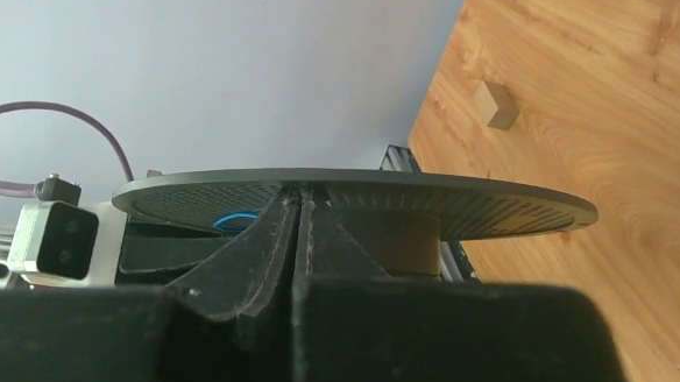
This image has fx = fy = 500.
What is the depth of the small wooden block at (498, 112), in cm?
54.2
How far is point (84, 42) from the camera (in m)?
0.68
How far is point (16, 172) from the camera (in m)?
0.78
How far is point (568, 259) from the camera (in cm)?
40.4
